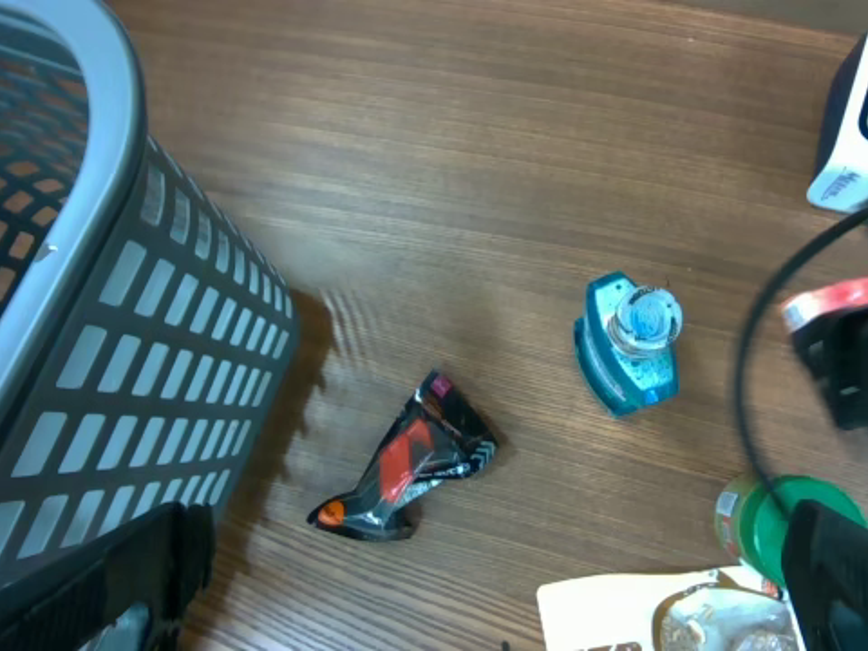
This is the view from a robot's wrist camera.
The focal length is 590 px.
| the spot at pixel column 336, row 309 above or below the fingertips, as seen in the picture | above |
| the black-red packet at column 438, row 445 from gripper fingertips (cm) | 34 |
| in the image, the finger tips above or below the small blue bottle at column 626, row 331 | below |
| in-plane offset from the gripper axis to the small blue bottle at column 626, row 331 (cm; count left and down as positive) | (-6, 5) |
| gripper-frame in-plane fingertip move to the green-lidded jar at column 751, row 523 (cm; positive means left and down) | (-15, 18) |
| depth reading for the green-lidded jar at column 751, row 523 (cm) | 34 |
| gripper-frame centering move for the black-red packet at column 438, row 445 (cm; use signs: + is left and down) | (4, 19) |
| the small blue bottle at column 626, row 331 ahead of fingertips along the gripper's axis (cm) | 18 |
